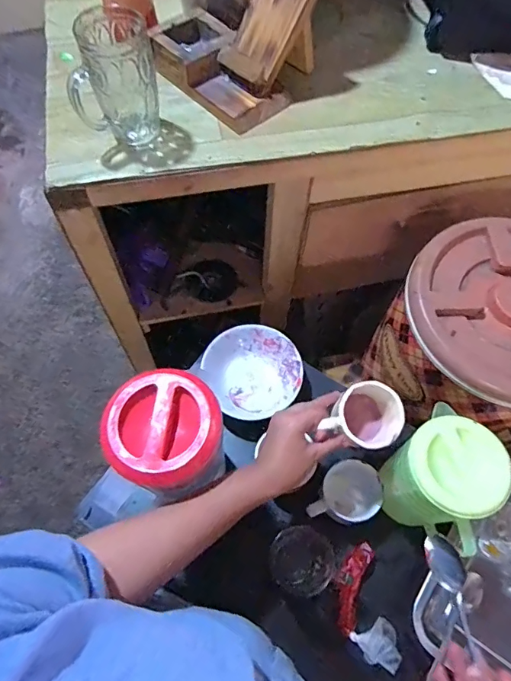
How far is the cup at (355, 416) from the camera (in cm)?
55.8
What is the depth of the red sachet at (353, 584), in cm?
60.2
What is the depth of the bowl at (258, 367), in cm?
72.8
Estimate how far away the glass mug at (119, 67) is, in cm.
53.7
